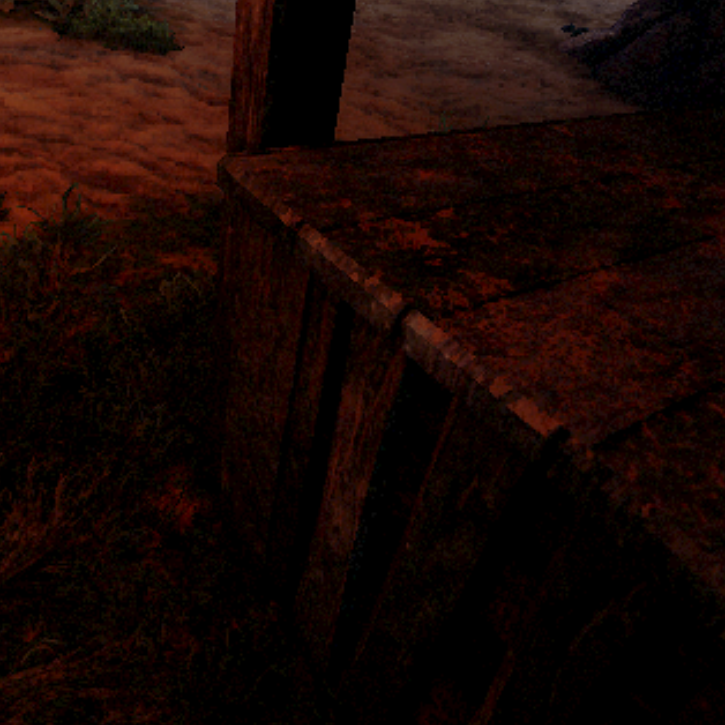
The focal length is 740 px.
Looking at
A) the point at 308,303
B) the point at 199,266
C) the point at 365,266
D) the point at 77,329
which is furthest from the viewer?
the point at 199,266

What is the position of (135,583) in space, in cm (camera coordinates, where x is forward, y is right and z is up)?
(168, -51, -49)

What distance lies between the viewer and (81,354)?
231cm

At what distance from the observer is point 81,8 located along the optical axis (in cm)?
509

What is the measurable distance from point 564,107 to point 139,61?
3.00 m

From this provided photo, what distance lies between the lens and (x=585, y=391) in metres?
0.85

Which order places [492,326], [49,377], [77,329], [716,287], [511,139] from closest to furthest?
[492,326], [716,287], [511,139], [49,377], [77,329]

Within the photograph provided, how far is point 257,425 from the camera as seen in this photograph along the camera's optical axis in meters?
1.57

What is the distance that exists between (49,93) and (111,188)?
1.07 m

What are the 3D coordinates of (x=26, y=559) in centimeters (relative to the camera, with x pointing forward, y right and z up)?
(154, -69, -40)

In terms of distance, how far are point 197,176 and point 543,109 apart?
290 centimetres

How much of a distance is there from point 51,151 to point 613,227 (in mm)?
2872

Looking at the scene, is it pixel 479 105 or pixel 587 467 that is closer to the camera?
pixel 587 467

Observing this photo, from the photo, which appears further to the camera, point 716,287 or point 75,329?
point 75,329

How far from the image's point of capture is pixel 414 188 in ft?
4.13

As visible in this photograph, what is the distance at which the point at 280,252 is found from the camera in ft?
4.31

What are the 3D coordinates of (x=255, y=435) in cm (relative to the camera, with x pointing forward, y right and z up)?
(159, -23, -15)

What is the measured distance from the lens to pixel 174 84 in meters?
4.29

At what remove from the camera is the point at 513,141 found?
1532 mm

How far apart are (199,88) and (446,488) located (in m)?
3.83

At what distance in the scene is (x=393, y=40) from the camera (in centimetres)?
598

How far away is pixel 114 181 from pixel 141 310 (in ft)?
3.40

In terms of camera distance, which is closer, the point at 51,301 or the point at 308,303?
the point at 308,303
